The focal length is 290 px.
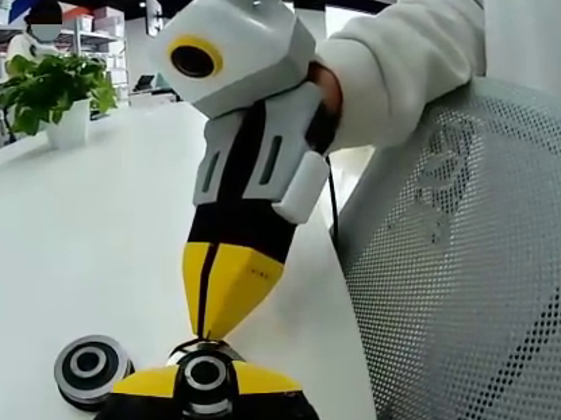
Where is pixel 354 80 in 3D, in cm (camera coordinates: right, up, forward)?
(5.4, 8.7, 17.6)

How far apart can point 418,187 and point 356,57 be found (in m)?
0.114

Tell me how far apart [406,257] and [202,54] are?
19.5cm

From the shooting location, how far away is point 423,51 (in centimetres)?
19.0

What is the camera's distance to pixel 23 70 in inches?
19.06

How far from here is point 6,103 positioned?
445 mm

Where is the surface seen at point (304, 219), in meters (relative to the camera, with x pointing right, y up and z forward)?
(0.011, -0.004, 0.126)

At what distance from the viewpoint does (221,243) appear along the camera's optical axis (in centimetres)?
12.9

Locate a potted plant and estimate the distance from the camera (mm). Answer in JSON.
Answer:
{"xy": [60, 89], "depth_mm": 528}

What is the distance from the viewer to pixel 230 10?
10.5cm

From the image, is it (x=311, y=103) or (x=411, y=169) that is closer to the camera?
(x=311, y=103)

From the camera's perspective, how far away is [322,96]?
0.132 m

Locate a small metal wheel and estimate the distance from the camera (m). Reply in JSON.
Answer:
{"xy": [204, 376], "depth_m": 0.115}

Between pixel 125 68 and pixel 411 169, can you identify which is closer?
pixel 411 169

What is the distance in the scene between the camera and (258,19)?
112 millimetres

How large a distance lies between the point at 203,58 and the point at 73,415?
0.192 m

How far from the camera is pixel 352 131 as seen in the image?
0.646ft

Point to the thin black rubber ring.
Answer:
[203,347]

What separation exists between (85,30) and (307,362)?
4.214 metres

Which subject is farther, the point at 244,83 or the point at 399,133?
the point at 399,133
